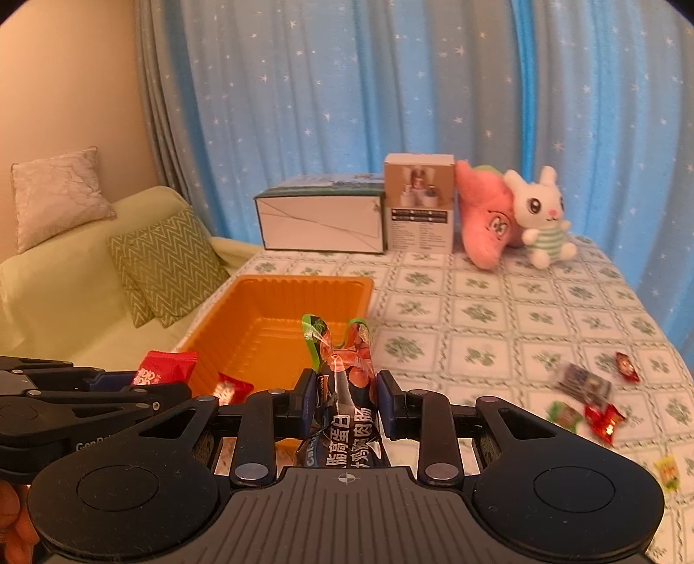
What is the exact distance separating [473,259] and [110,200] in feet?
4.977

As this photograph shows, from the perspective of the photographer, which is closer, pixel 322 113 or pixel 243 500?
pixel 243 500

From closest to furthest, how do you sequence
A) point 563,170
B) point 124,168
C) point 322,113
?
1. point 563,170
2. point 322,113
3. point 124,168

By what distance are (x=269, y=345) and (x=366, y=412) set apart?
0.352 metres

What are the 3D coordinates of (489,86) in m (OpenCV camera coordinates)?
(0.326, -0.487, 0.566)

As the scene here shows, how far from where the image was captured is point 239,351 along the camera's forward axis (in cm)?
44.6

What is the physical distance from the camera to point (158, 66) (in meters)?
1.004

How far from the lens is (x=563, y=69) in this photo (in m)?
0.458

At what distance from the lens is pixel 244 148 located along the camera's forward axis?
1.131m

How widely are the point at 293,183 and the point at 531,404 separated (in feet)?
2.120

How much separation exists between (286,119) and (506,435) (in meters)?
1.116

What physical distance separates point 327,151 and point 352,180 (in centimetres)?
32.8

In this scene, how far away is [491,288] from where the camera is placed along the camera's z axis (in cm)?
50.8

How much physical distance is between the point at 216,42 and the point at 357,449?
140.4 cm

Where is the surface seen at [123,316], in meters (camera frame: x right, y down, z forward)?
(-0.926, 0.066, 1.120)

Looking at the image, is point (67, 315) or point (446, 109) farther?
point (67, 315)

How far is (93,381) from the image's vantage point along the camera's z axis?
0.148 meters

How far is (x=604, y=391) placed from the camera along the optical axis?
28.0 cm

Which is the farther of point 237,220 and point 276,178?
point 237,220

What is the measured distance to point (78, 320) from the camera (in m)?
0.945

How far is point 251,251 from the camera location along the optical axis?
1.186 m

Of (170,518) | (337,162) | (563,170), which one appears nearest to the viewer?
(170,518)

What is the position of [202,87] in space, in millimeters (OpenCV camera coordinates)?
(-588, -870, 1024)
